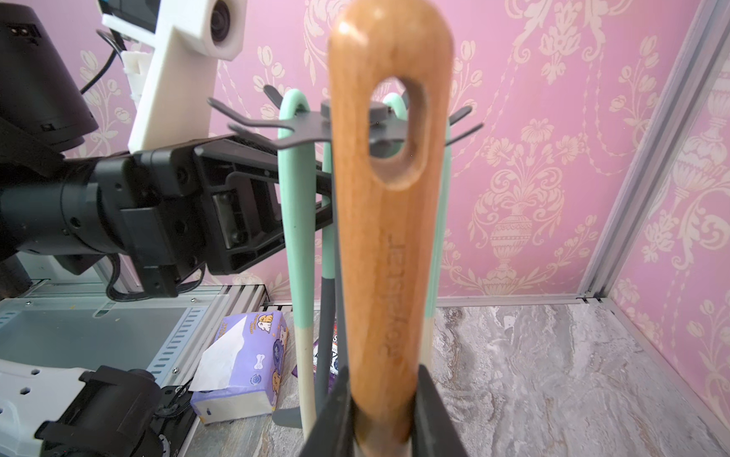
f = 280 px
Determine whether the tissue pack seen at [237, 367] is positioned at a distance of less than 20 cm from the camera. Nope.
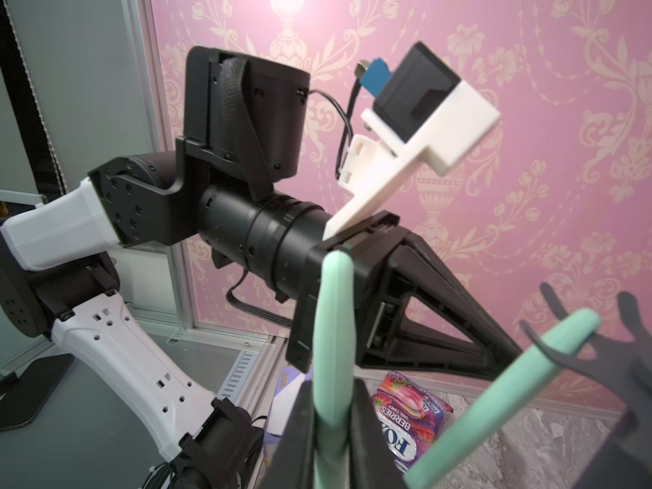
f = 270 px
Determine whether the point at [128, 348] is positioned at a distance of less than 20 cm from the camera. Nope.
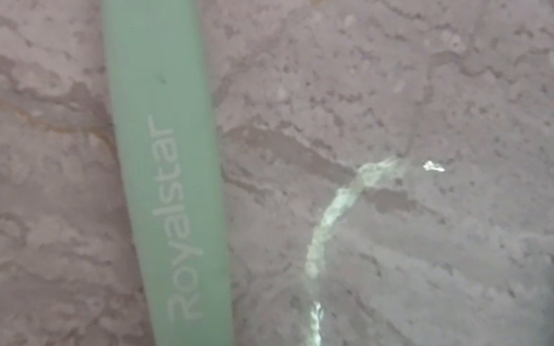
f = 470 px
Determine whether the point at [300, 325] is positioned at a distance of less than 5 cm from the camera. Nope.
